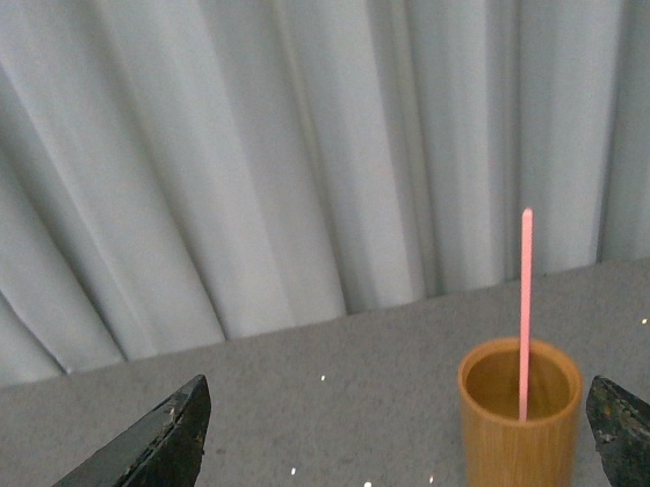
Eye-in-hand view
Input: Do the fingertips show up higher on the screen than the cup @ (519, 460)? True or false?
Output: True.
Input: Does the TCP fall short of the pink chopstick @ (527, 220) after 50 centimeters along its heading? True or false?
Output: False.
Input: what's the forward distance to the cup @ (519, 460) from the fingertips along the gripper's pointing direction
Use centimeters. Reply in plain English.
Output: The remaining forward travel before the fingers are even with the cup @ (519, 460) is 12.7 centimeters.
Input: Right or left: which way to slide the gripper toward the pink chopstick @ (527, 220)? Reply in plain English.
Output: In the photo, the pink chopstick @ (527, 220) is found to the right of the gripper.
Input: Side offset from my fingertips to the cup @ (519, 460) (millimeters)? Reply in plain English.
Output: The lateral move that lines the hand up with the cup @ (519, 460) is 102 millimeters to the right.
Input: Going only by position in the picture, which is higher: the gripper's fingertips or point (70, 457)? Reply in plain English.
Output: In the picture, the gripper's fingertips appear higher than point (70, 457).
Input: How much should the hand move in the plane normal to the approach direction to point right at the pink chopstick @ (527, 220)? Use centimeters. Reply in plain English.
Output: Aligning the claw with the pink chopstick @ (527, 220) in the gripper's own frame takes 11.7 centimeters to the right and 5.6 centimeters down.
